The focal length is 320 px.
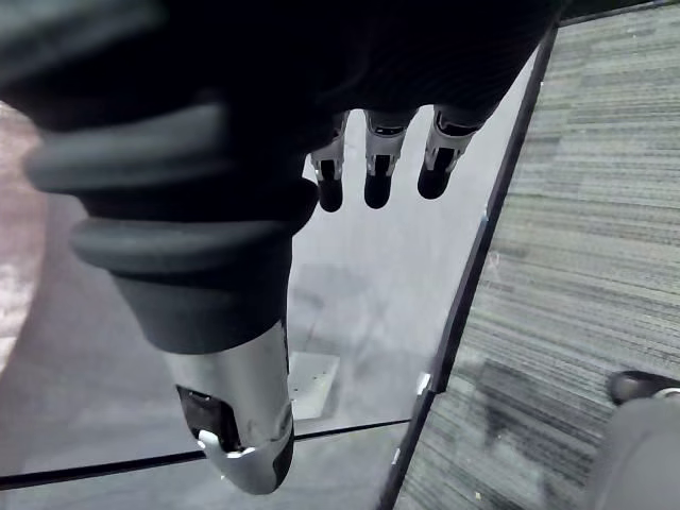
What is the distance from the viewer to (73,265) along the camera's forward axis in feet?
0.698

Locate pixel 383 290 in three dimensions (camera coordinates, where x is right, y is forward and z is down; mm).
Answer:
(75, 471, 36)

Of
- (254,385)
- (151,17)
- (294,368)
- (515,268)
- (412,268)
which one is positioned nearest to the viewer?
(151,17)

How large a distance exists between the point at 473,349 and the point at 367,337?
0.959 ft

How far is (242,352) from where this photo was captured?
0.063 meters

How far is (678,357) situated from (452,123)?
2.075 feet

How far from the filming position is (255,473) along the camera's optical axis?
0.079m

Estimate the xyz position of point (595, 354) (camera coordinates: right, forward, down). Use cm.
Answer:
(43.7, 53.0, 14.7)

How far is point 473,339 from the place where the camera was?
641 millimetres

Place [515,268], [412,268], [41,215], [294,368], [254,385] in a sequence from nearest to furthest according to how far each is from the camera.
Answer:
[254,385] < [41,215] < [294,368] < [412,268] < [515,268]

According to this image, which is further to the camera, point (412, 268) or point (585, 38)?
point (585, 38)

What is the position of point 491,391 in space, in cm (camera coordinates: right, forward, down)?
(30.0, 60.4, 23.7)

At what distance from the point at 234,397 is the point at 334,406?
421 millimetres

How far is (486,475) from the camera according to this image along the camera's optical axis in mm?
578

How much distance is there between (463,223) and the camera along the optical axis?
2.034 feet

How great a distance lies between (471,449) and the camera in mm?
602

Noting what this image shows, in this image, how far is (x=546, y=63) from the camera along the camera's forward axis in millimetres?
686

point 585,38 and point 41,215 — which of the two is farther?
point 585,38

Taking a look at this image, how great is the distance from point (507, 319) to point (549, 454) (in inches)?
9.08

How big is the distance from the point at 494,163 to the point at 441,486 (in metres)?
0.652

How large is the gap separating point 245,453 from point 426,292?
53.3 cm

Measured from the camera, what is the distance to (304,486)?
1.488 feet

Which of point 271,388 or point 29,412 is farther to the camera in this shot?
point 29,412
